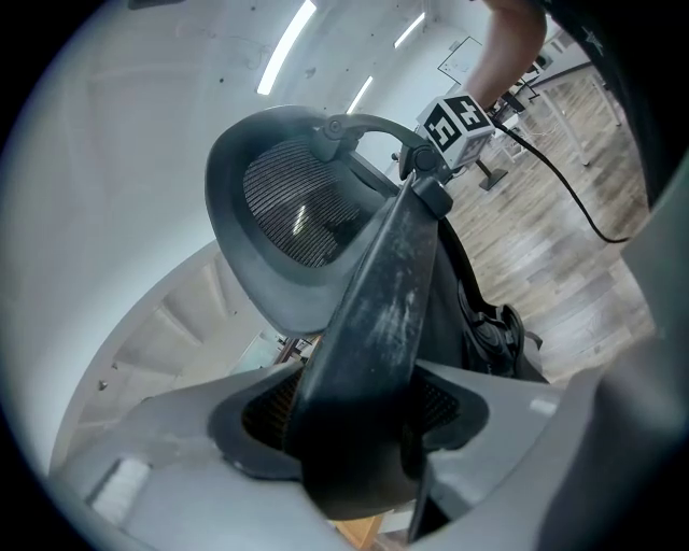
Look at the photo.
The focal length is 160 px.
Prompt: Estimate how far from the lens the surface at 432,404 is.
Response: 72 millimeters

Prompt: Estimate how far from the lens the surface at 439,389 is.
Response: 66 millimeters

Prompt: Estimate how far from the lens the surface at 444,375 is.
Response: 73 millimeters

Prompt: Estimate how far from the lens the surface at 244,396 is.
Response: 55 millimeters

